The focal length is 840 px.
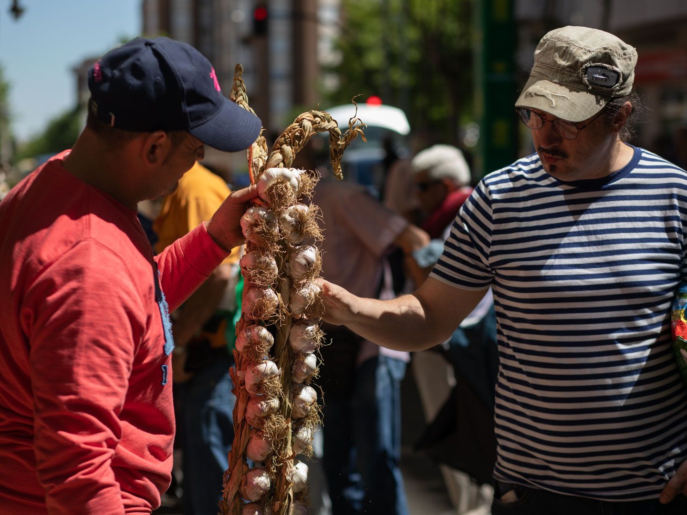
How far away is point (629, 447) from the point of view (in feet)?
7.39

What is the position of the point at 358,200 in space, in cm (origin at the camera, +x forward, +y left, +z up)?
(409, -7, 28)

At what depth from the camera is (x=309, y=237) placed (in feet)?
7.01

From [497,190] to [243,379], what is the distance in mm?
921

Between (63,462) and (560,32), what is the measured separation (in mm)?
1705

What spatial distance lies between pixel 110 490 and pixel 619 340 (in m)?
1.39

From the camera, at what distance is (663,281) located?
2257mm

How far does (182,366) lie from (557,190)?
6.67ft

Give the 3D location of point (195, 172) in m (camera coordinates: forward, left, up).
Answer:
(3.67, 0.65, 0.37)

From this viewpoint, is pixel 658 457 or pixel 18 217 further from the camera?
pixel 658 457

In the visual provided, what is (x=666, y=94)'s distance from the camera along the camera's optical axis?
21462 mm

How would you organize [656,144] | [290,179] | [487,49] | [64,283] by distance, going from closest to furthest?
[64,283] → [290,179] → [487,49] → [656,144]

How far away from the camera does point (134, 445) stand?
1.66 m

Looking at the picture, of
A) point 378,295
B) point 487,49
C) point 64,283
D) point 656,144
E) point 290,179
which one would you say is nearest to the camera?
point 64,283

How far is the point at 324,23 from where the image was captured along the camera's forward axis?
26.3 metres

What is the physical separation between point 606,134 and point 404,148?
23.2m

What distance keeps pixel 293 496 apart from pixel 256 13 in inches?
764

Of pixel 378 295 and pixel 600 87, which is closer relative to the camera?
pixel 600 87

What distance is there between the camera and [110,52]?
1.64m

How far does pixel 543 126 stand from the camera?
230 cm

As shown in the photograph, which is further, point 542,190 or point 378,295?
point 378,295

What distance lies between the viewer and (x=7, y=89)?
37.5m

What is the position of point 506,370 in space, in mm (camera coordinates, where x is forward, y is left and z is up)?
(2430, -475, -329)
